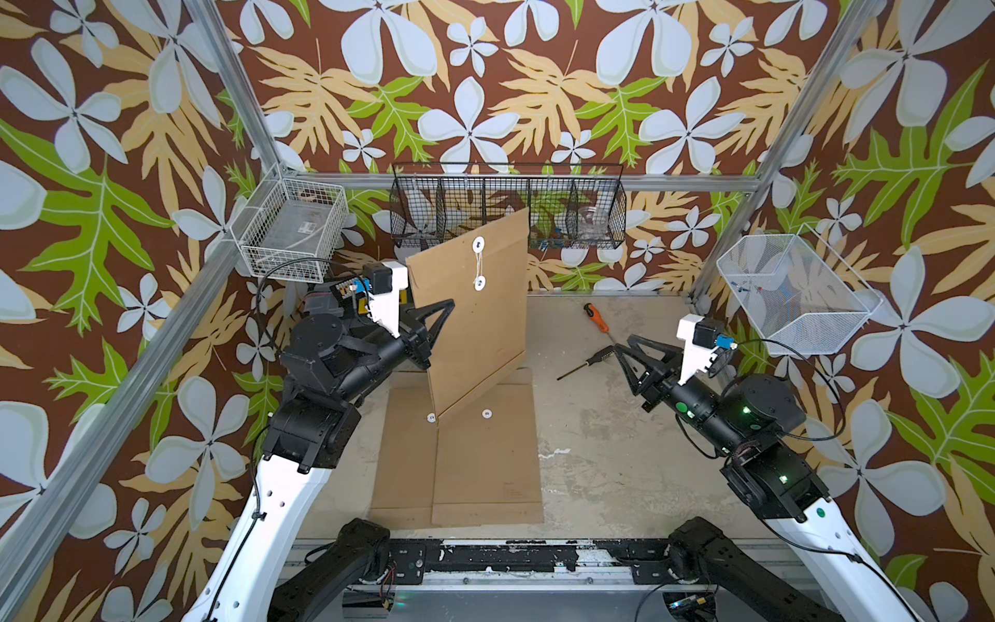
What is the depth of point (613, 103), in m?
0.82
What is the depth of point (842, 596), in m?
0.42
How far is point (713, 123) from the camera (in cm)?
85.9
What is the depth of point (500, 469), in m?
0.87
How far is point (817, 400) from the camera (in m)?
0.79
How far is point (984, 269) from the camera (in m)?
0.51
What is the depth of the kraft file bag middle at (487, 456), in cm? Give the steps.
Edges: (435, 456), (539, 456)
True size ~ 24.8 cm
Size in pixels = 539 - 435 = 104 px
Focal length ~ 380 px
Depth = focal length * true size / size in pixels = 380 * 24.8 / 104 = 90.6 cm
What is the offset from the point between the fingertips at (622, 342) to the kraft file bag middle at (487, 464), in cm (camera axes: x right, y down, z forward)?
-21.7, 29.5, 29.5
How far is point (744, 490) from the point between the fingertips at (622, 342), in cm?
24.4
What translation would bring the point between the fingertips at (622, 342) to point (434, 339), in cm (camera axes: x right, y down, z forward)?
-28.6, -0.6, -4.7
